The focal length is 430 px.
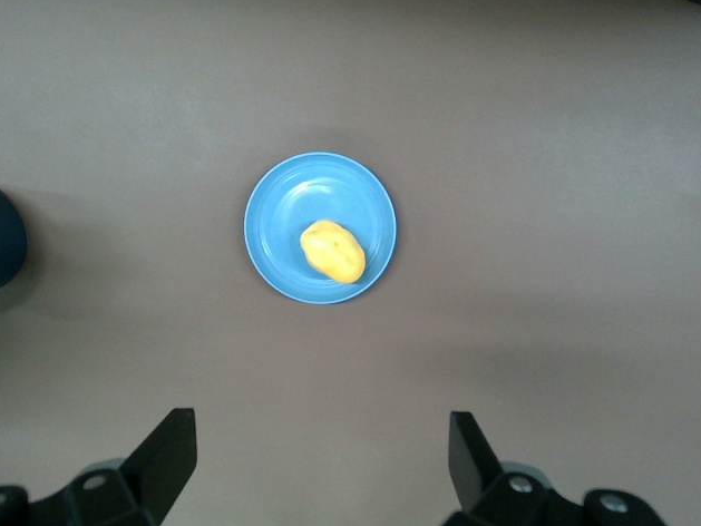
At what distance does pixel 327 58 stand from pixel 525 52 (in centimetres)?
25.7

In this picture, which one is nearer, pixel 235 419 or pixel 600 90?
pixel 600 90

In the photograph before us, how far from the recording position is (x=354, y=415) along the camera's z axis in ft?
2.065

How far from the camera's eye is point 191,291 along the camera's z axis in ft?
1.992

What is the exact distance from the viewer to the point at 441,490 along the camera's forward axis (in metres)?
0.645

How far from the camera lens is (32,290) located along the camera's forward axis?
611 millimetres

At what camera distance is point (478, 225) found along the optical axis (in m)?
0.585

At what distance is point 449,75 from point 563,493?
2.062 ft

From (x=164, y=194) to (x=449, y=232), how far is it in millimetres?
392

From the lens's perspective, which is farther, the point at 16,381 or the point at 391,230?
the point at 16,381

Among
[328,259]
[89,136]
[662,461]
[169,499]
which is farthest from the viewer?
[662,461]

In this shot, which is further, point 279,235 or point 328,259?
point 279,235

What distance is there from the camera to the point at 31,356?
62.6 cm

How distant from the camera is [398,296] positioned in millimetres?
602

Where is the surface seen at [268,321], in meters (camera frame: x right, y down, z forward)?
(-0.116, 0.083, 0.611)

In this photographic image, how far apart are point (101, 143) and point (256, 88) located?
22.3 centimetres

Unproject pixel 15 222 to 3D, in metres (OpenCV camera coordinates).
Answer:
(-0.454, -0.055, 0.583)

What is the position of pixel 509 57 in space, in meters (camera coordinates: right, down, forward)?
(0.206, -0.266, 0.552)

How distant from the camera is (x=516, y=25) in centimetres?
54.6

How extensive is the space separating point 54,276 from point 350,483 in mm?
523

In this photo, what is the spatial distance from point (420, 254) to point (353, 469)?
0.338 m

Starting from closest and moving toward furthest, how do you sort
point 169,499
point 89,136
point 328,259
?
point 169,499 → point 328,259 → point 89,136

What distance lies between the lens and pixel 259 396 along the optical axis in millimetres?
628
